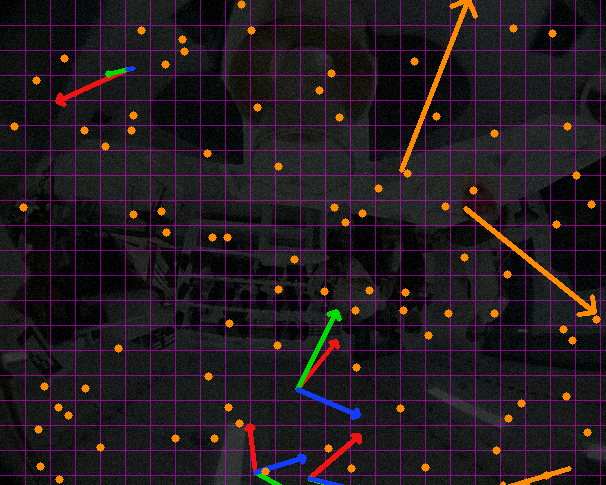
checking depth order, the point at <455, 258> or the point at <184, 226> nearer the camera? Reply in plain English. Closer: the point at <455, 258>
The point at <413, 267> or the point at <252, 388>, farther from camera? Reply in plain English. The point at <252, 388>, by depth.
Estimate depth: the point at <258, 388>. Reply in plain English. Around 2.3 metres.
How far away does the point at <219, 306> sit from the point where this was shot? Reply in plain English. About 2.2 metres from the camera.
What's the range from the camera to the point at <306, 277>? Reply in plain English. Approximately 2.4 metres.
